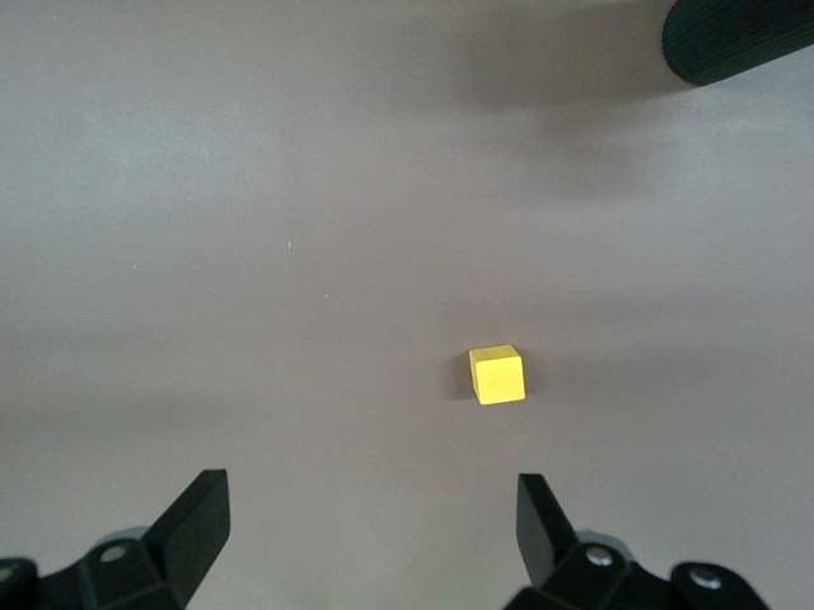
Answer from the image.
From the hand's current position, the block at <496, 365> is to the right.
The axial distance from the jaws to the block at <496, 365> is 35.5 cm.
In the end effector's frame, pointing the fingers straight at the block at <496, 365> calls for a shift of 10.6 cm right and 4.4 cm down.
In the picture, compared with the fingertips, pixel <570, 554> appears lower.
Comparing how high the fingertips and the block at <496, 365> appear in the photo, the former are lower.
